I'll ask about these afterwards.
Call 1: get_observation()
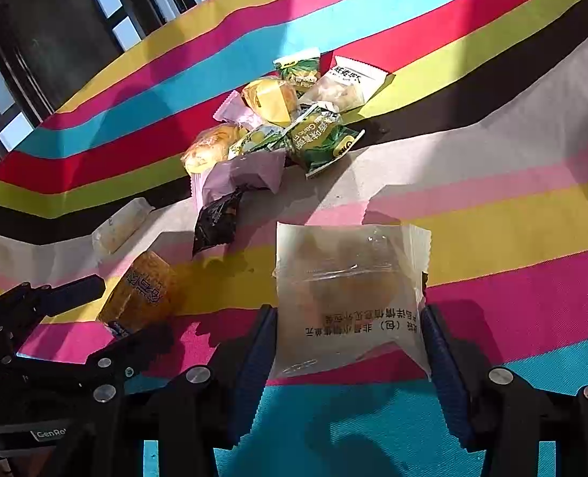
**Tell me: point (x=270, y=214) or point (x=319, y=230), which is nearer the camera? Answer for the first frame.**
point (x=319, y=230)

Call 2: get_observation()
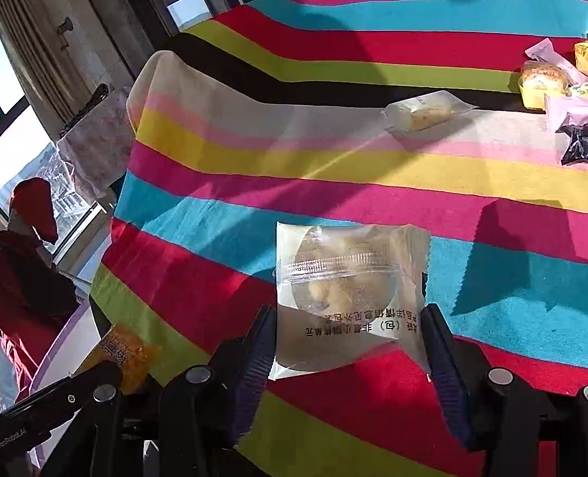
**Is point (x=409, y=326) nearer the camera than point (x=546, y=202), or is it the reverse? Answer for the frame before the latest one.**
point (x=409, y=326)

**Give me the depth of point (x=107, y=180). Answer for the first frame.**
about 41.3 cm

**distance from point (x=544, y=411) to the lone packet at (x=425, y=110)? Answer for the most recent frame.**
about 28.5 cm

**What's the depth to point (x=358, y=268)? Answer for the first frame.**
about 11.0 cm

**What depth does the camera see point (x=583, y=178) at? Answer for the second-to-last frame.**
about 13.1 cm

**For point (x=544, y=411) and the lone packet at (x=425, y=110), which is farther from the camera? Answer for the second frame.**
the lone packet at (x=425, y=110)

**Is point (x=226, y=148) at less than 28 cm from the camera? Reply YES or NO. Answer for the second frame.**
NO

